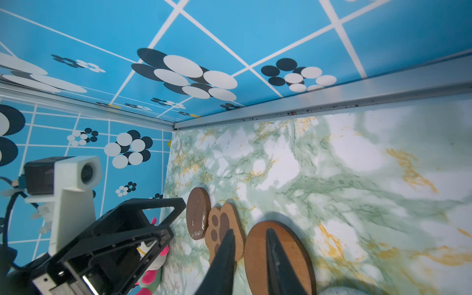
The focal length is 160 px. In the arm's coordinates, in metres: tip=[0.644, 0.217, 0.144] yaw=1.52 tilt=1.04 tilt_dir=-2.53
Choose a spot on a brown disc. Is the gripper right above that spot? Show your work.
Brown disc: pixel (199, 206)
Spot straight below the gripper: (330, 219)
Offset right in the picture ≈ -0.281 m
Offset up in the picture ≈ 0.002 m
Picture right, in the arm's axes = (cos(yaw), sin(yaw)) = (cos(1.52), sin(1.52)) = (0.051, 0.999)
Picture up, in the arm's axes = (-sin(yaw), cos(yaw)) = (-0.999, 0.051)
Move = offset right × picture right + offset up × picture up = -0.281 × (0.051, 0.999) + 0.002 × (-0.999, 0.051) = (-0.016, -0.281) m
Target = tip + move = (0.644, 0.217) + (-0.016, -0.281) = (0.628, -0.064) m
Distance to move = √((-0.016)² + (-0.281)²) = 0.281 m
Lined up (within 0.02 m)? 0.281 ≥ 0.02, so no
